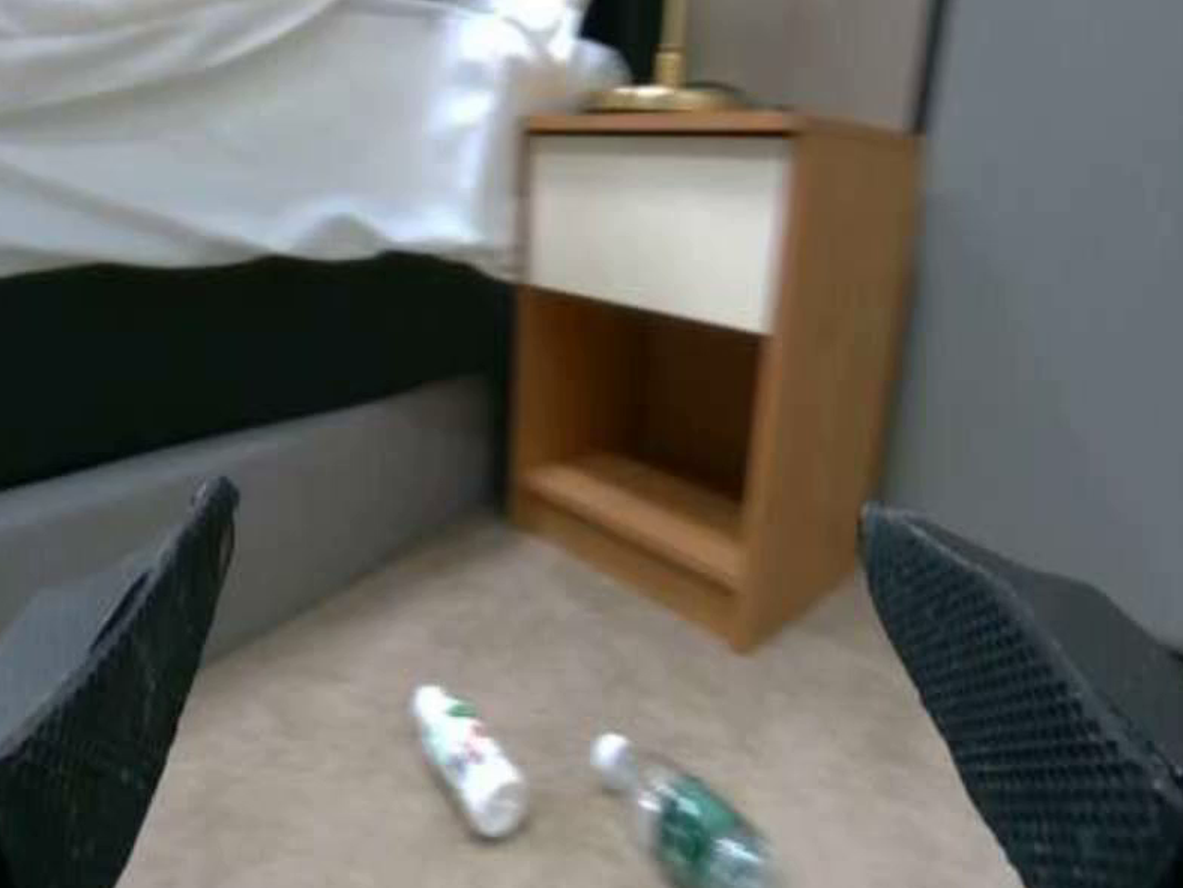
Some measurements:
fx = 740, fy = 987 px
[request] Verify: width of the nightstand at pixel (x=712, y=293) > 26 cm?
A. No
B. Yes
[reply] B
